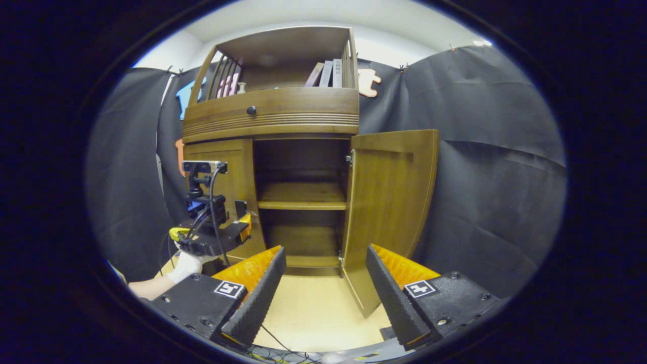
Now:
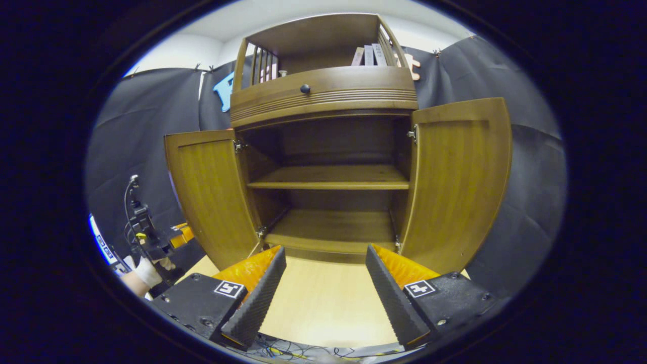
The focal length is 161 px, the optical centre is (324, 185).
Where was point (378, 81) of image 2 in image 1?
[324, 104]
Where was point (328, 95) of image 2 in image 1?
[273, 118]
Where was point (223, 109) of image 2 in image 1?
[181, 117]
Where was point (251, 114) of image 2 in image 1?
[201, 131]
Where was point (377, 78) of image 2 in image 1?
[323, 101]
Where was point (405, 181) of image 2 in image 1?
[342, 201]
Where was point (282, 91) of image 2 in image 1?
[231, 110]
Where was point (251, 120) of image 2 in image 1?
[201, 137]
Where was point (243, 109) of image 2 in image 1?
[195, 125]
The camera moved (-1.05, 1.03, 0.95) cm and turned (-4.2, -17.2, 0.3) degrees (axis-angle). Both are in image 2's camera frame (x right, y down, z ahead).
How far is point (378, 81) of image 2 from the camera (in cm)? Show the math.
Match in image 1: (324, 104)
Lens distortion: too large to triangulate
Depth ≈ 10.1 cm
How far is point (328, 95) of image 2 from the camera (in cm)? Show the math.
Match in image 1: (273, 118)
Lens distortion: too large to triangulate
Depth ≈ 11.4 cm
